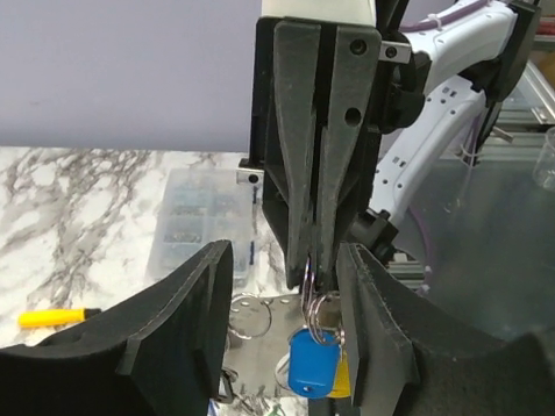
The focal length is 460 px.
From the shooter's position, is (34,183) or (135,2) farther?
(34,183)

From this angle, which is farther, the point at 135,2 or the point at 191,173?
the point at 191,173

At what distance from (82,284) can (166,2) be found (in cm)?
42.4

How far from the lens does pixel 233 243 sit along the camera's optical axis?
26.28 inches

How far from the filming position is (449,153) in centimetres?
86.0

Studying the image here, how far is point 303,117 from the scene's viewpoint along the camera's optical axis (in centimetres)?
21.1

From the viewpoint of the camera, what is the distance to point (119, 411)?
0.214 feet

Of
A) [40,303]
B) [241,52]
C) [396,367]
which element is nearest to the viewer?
[396,367]

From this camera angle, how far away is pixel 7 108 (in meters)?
0.817

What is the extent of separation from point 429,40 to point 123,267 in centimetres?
50.7

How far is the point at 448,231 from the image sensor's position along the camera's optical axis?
727 millimetres

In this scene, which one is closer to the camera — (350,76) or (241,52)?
(350,76)

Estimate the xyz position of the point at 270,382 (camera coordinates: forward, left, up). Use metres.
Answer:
(0.560, 0.008, -0.213)

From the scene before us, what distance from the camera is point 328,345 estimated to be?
0.199 meters

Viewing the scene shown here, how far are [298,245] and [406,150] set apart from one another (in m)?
0.390

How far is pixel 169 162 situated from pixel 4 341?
0.371 meters

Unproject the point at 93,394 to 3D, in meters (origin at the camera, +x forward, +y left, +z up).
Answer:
(0.058, 0.022, -0.023)

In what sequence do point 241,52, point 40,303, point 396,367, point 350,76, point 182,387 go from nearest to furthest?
point 396,367 < point 182,387 < point 350,76 < point 40,303 < point 241,52

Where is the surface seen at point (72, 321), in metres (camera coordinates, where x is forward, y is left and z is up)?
(0.599, 0.260, -0.144)

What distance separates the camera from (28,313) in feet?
1.973

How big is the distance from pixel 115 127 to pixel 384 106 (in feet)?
2.290

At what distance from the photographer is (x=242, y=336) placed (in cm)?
59.9

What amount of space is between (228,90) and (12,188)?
1.280 ft
